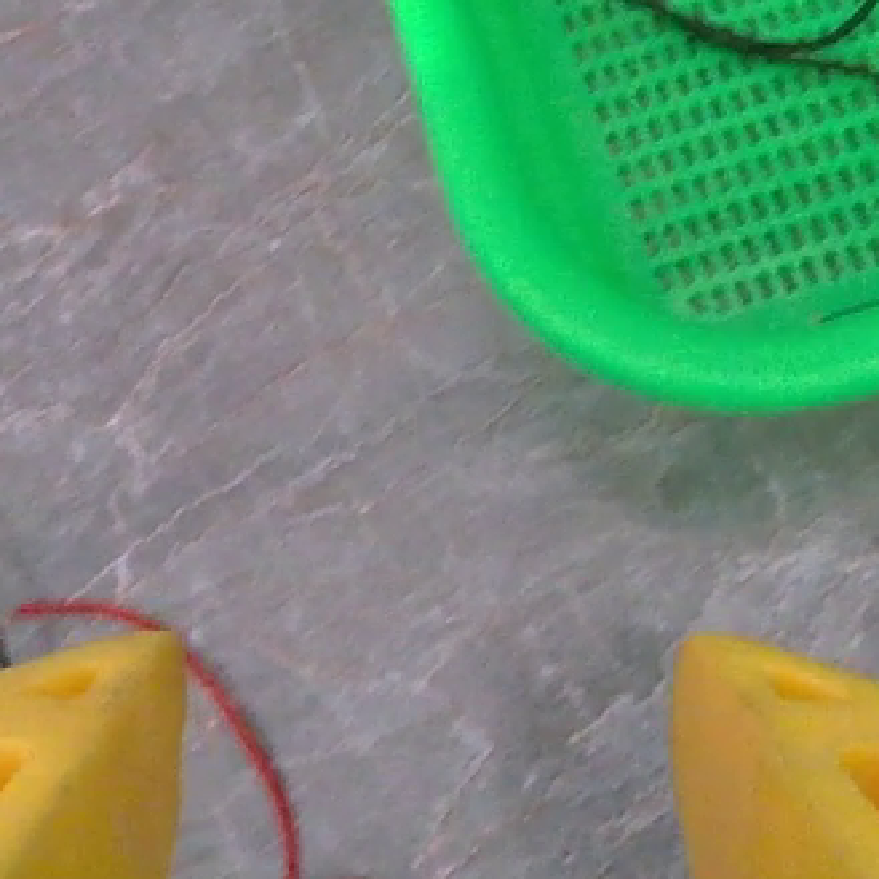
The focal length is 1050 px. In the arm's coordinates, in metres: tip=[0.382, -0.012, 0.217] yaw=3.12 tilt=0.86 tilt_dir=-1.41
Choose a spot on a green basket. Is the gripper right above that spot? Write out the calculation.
Green basket: pixel (458, 140)
Where the gripper would land: (588, 701)
Gap right in the picture ≈ -0.014 m
Gap up in the picture ≈ 0.114 m
Picture right, in the arm's axes = (cos(yaw), sin(yaw)) = (cos(3.12), sin(3.12)) = (-1.000, 0.022)
Picture up, in the arm's axes = (-sin(yaw), cos(yaw)) = (-0.022, -1.000)
Move = gap right × picture right + gap up × picture up = -0.014 × (-1.000, 0.022) + 0.114 × (-0.022, -1.000) = (0.011, -0.114) m
Goal = tip + move = (0.382, -0.012) + (0.011, -0.114) = (0.393, -0.126) m
Distance to move = √(0.011² + (-0.114)²) = 0.115 m
Lined up (within 0.02 m)? 0.115 ≥ 0.02, so no
